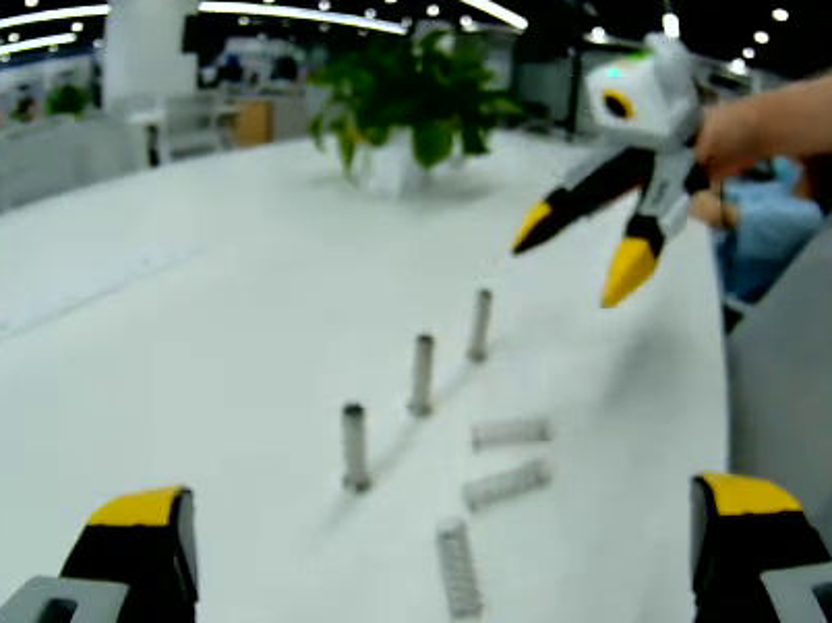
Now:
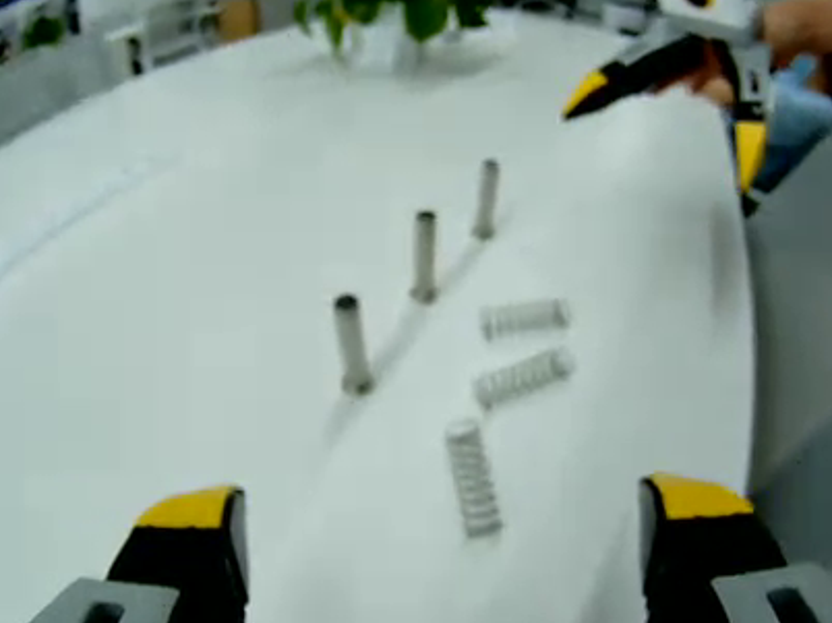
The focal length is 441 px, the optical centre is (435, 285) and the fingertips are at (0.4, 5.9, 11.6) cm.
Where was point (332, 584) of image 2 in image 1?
out of view
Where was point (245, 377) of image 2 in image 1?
[251, 468]
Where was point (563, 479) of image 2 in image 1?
[542, 571]
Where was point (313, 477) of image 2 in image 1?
[310, 560]
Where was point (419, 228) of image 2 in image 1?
[418, 350]
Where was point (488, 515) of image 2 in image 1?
[472, 600]
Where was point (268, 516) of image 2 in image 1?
[261, 590]
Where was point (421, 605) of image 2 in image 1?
out of view
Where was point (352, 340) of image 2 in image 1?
[356, 444]
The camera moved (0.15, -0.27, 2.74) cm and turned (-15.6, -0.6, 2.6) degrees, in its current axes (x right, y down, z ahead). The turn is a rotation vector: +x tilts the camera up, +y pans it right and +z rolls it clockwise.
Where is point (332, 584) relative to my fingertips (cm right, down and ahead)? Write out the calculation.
In image 1: out of view, so can't triangulate
Depth ≈ 14.2 cm
Right of the camera ≈ -4.1 cm
Down from the camera ≈ 11.9 cm
Offset = (right, down, depth) - fingertips = (-4.1, 11.9, 14.2) - (0.4, 5.9, 11.6) = (-4.5, 6.0, 2.6) cm
Between the fingers? no
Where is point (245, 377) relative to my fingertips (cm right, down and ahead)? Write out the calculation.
In image 1: (251, 468)
Lens distortion: too large to triangulate
Depth ≈ 21.5 cm
Right of the camera ≈ -10.1 cm
Down from the camera ≈ 4.9 cm
Offset = (right, down, depth) - fingertips = (-10.1, 4.9, 21.5) - (0.4, 5.9, 11.6) = (-10.5, -1.0, 9.9) cm
Between the fingers? no
